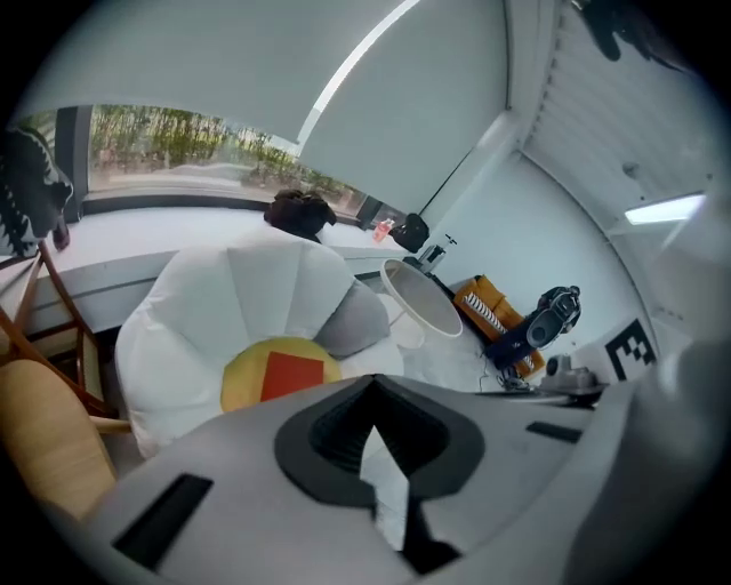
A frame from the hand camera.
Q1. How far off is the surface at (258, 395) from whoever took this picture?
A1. The camera is 380 mm from the surface at (258, 395).

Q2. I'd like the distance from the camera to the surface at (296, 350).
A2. About 566 mm.

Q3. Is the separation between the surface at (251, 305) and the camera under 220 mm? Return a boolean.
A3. False

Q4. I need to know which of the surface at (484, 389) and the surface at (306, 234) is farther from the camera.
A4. The surface at (484, 389), it's more distant.

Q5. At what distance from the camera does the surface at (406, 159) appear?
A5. About 1018 mm.

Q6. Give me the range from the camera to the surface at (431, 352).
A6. Depth: 1397 mm.

